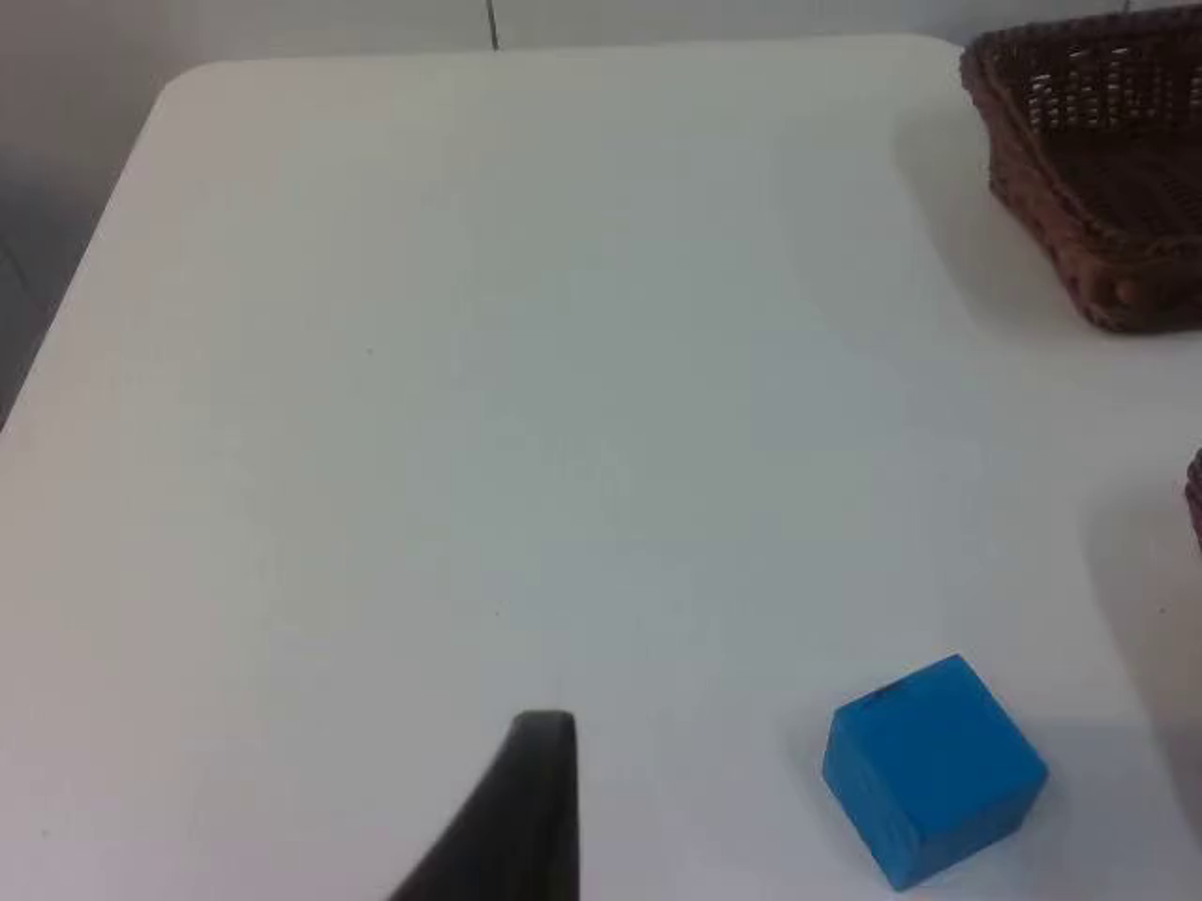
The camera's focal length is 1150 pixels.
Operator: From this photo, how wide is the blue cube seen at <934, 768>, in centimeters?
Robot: 6.7 cm
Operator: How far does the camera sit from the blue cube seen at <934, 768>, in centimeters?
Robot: 37.1 cm
